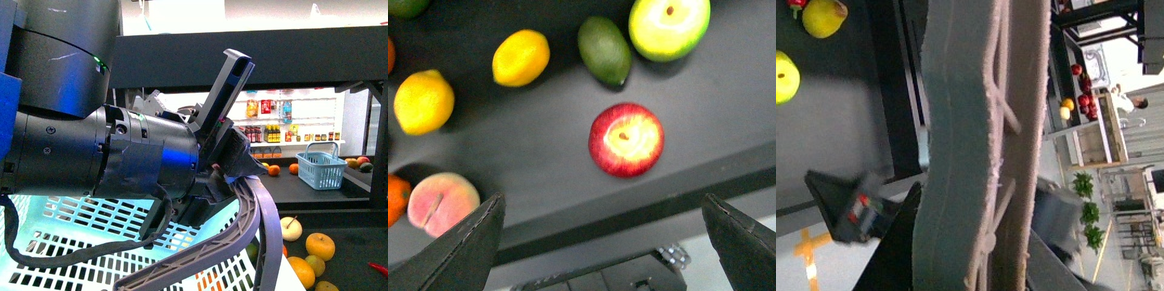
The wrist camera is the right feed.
[request] From where this photo was taken, how far away is the surface at (1051,258)?
[reply] 7.8 centimetres
[request] From where this photo was taken, how far away is the surface at (878,74)?
[reply] 90.0 centimetres
[request] From where this photo was taken, how far away is the surface at (1016,213)?
[reply] 7.0 centimetres
[request] From where this photo was taken, how far away is the surface at (872,74)?
[reply] 87.8 centimetres
